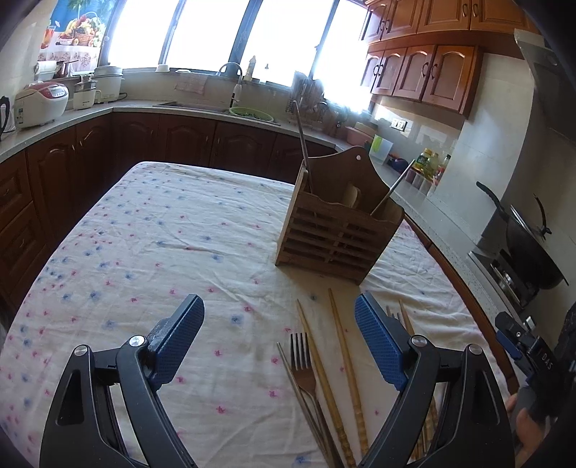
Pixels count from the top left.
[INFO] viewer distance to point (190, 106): 1355 mm
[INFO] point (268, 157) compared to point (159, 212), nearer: point (159, 212)
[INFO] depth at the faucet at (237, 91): 1336 mm
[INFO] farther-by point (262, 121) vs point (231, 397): 1039 mm
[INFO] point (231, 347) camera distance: 196 mm
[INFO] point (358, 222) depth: 269 mm
